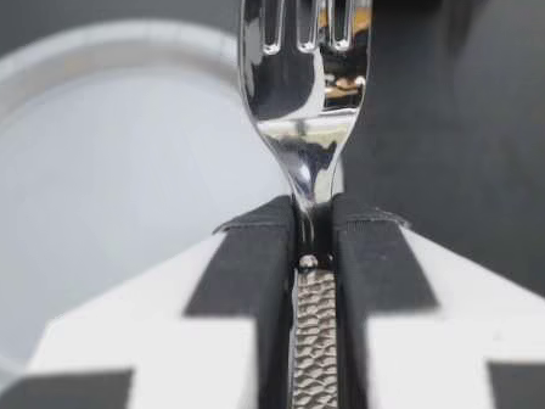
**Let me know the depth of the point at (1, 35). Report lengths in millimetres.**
476 mm.

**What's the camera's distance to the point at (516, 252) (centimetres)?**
Maybe 39.1 cm.

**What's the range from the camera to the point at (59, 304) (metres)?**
Roughly 0.397 m.

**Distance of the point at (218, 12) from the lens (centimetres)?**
It's about 47.1 cm away.

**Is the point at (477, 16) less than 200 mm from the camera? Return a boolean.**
False

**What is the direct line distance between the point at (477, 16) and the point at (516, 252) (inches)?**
Roughly 6.1 in in a straight line.

